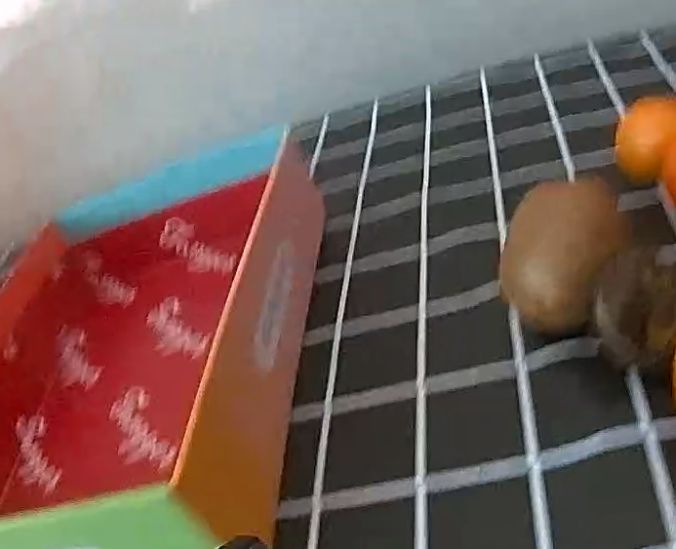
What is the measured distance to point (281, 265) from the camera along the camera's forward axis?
0.32 metres

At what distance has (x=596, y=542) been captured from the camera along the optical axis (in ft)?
0.63

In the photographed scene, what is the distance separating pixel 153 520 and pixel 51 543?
47 millimetres

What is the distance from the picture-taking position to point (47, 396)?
1.239 feet

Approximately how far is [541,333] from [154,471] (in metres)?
0.17

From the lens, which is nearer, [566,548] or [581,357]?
[566,548]

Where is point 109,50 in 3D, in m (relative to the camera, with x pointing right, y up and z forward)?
(-0.190, 0.181, 0.551)

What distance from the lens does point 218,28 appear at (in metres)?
0.53

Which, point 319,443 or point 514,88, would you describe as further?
point 514,88

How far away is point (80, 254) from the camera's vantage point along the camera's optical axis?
17.18 inches

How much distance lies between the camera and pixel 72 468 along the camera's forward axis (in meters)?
0.32

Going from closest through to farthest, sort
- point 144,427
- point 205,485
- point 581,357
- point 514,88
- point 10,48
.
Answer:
1. point 205,485
2. point 581,357
3. point 144,427
4. point 514,88
5. point 10,48

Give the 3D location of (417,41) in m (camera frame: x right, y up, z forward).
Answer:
(0.053, 0.172, 0.519)

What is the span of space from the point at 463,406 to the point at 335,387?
0.06 meters

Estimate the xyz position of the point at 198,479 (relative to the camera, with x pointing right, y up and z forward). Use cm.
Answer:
(-4.3, -5.8, 20.7)

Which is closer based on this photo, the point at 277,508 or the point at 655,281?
the point at 655,281

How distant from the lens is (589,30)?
491mm

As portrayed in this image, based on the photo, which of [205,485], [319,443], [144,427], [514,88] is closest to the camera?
[205,485]

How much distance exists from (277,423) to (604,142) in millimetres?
227

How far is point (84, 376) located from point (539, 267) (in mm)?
251

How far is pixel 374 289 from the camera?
1.108 ft

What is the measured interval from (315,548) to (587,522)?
91 millimetres

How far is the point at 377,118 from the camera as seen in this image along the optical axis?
50.0 centimetres
